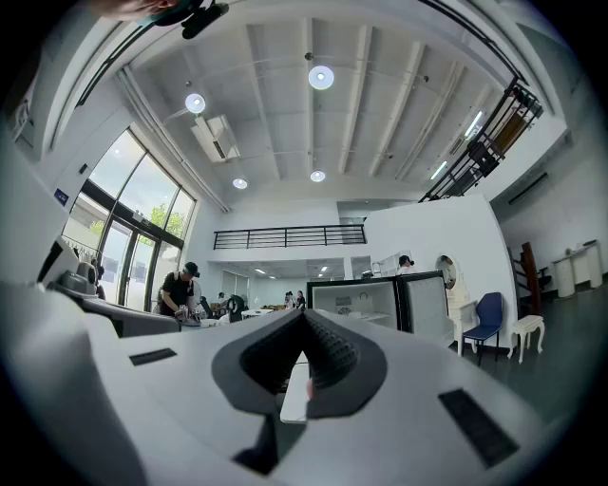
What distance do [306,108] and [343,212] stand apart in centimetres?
385.2

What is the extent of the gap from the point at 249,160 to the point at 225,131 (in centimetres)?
163.7

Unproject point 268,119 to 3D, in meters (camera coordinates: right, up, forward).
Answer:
(-1.080, 3.653, 3.466)

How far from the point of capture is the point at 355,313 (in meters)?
0.627

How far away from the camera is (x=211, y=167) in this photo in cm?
453.8

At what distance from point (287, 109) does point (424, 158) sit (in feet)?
17.616

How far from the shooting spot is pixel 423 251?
224.1 cm

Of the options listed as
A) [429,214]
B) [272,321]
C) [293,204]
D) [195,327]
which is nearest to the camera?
[272,321]

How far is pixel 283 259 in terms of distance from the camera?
4793 mm

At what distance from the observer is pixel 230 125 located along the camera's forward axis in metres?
3.416

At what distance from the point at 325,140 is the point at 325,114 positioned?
906 millimetres

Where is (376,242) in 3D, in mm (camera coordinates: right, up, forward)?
(2175, -53, 4049)

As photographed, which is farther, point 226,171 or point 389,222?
point 226,171

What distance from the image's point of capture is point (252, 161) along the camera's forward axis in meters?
4.838

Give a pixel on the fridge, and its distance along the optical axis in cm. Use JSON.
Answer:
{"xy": [366, 294], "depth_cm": 76.2}

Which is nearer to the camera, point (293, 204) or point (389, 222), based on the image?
point (389, 222)

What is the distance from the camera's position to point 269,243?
16.549 ft

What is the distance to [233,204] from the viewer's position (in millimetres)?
5772
